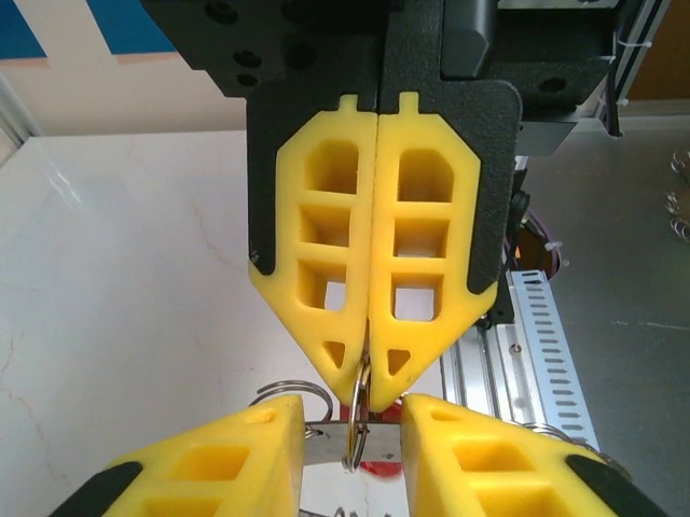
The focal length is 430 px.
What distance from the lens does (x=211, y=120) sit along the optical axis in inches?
29.59

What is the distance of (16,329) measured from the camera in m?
0.494

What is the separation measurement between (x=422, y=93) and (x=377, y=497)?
36.2 centimetres

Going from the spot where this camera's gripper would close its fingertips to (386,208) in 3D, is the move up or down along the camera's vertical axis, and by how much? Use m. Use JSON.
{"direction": "up", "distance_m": 0.044}

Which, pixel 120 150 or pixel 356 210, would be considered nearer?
pixel 356 210

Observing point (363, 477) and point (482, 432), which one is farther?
point (363, 477)

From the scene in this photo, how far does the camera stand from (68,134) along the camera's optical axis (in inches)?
31.27

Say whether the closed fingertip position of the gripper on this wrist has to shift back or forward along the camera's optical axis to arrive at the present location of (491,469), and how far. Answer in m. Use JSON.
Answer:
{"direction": "back", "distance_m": 0.020}

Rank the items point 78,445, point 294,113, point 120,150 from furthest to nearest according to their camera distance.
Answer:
point 120,150 → point 78,445 → point 294,113

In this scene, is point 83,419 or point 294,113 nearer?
point 294,113

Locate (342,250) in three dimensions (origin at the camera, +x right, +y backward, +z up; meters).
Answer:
(-0.001, -0.085, 0.001)

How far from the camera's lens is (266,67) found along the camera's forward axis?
0.100 meters

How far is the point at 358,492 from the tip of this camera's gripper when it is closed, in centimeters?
31.2

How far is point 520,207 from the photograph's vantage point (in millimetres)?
385

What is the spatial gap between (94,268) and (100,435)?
23.1cm

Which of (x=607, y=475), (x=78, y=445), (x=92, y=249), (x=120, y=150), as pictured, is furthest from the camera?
(x=120, y=150)

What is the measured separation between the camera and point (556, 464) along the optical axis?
6.3cm

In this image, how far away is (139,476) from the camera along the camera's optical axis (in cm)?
6.3

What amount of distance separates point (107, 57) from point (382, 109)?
0.777 metres

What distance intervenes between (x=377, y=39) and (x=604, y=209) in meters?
0.575

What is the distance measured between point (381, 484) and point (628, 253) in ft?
1.281

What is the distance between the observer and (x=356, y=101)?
0.264 feet

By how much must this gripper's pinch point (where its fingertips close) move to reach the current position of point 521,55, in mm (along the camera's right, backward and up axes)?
(38, -2, 81)

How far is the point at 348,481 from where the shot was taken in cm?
36.4

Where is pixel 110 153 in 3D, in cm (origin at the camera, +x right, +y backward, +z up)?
(-40.0, -71.6, 17.8)

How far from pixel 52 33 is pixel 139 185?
27.8 centimetres

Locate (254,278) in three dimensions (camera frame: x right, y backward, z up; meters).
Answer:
(-0.019, -0.089, -0.004)
